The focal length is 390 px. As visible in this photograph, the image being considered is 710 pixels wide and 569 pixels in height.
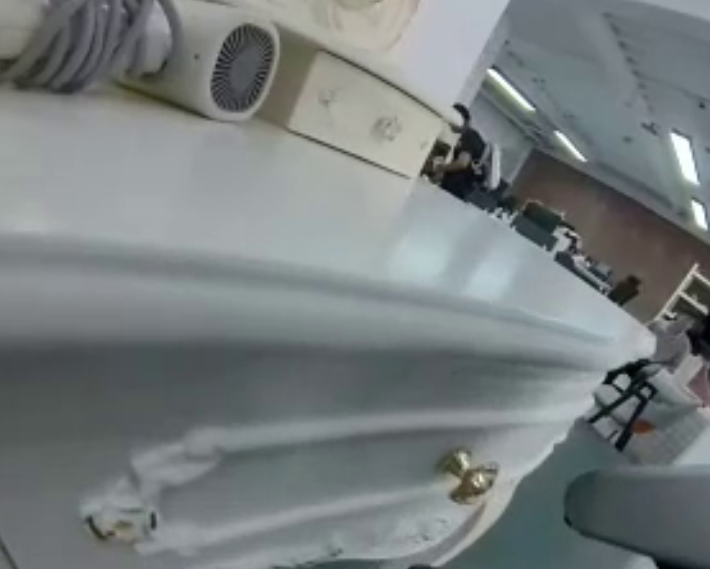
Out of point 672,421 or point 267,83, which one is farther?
point 672,421

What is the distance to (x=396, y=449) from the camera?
0.502ft

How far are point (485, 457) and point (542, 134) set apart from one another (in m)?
5.548

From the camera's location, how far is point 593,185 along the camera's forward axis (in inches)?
183.30

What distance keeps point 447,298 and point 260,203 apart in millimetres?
63

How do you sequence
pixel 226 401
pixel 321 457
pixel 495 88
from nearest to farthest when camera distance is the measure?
pixel 226 401 → pixel 321 457 → pixel 495 88

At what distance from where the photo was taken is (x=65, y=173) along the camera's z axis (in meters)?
0.087

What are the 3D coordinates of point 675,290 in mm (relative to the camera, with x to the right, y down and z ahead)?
(3874, -99, 3825)

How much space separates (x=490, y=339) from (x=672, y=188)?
5708mm

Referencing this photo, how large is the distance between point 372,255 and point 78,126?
0.118m

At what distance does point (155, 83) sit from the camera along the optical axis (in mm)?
217

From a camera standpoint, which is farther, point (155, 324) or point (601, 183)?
point (601, 183)

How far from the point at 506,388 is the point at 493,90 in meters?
5.289

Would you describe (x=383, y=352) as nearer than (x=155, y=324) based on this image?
No

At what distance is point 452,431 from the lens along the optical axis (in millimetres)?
166

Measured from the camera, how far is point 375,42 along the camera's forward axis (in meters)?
0.444

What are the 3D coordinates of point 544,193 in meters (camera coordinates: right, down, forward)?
(2.581, -1.351, 5.043)

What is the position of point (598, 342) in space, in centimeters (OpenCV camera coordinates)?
(13.1, 2.7, 18.2)

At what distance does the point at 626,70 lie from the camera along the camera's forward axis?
298.3 cm

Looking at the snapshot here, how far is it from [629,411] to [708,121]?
2905mm

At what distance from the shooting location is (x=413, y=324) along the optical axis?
0.104 metres

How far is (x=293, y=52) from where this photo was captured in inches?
12.51

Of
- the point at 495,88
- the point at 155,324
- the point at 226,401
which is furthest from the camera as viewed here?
the point at 495,88
